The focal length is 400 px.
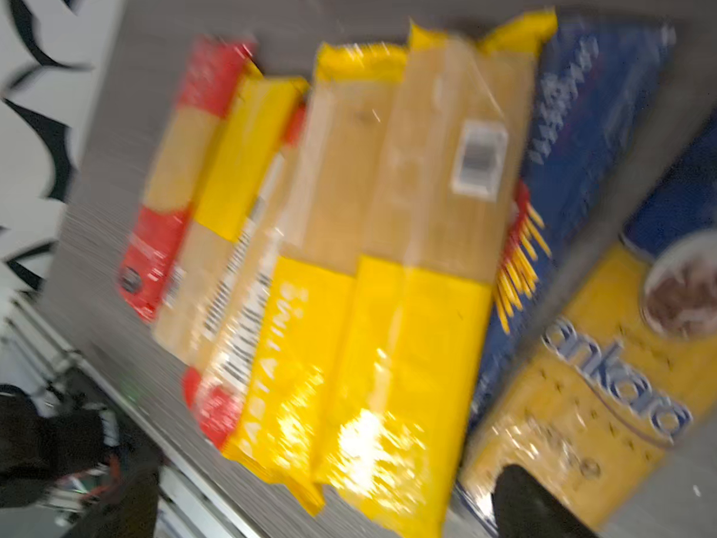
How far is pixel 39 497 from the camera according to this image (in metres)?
0.358

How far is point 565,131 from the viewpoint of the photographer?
0.233 m

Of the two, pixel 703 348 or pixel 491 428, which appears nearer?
pixel 703 348

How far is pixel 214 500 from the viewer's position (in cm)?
36.5

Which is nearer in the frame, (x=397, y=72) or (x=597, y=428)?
(x=597, y=428)

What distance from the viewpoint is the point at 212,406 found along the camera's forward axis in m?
0.329

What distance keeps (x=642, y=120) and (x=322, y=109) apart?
20.5 cm

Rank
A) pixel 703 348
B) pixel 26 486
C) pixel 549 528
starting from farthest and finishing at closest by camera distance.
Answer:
pixel 26 486, pixel 703 348, pixel 549 528

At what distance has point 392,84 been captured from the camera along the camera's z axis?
0.269 meters

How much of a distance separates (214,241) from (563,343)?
28.5 cm

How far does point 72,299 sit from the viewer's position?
1.669ft

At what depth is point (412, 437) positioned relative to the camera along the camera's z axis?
23.5cm

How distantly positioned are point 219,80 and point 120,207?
219 mm

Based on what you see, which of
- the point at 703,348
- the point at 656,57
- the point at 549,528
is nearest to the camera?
the point at 549,528

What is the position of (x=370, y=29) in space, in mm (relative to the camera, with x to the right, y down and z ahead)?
(9, -194, 336)

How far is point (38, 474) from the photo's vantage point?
349mm

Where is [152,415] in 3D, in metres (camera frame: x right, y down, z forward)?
(-0.223, 0.147, 0.416)

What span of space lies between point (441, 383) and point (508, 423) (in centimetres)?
4.5

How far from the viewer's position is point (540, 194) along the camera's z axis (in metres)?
0.237

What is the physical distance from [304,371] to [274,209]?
12.6 cm

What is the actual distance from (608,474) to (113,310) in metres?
0.500

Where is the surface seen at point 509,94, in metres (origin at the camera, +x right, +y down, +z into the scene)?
(0.086, -0.095, 0.232)

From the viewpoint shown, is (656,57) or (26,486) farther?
(26,486)
